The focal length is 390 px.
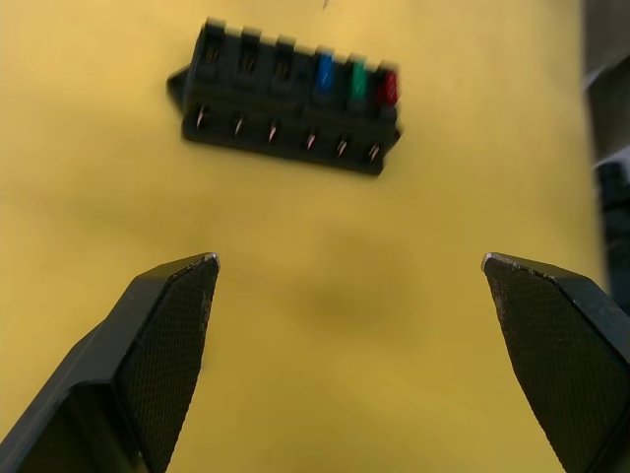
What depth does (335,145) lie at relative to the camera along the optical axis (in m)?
0.17

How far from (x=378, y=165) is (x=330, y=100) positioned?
0.04 m

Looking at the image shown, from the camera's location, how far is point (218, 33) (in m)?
0.16

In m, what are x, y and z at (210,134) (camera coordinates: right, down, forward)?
(-0.043, -0.040, 0.160)

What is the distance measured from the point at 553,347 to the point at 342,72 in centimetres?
13.5

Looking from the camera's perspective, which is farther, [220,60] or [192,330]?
[220,60]

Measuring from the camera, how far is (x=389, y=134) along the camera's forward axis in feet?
0.54

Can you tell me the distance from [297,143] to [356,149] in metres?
0.03

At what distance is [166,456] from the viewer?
7.0 cm

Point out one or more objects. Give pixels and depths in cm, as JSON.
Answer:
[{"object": "fuse box", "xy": [290, 100], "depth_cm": 15.6}]

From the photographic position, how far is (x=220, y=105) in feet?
0.51

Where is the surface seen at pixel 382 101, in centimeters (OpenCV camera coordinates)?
(2.8, -5.4, 16.3)

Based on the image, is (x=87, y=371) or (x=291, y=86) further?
(x=291, y=86)

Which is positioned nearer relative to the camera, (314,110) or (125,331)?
(125,331)

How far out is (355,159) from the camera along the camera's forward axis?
174 millimetres

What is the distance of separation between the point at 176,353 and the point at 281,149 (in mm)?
108

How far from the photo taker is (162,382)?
68 millimetres

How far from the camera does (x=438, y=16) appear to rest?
256mm
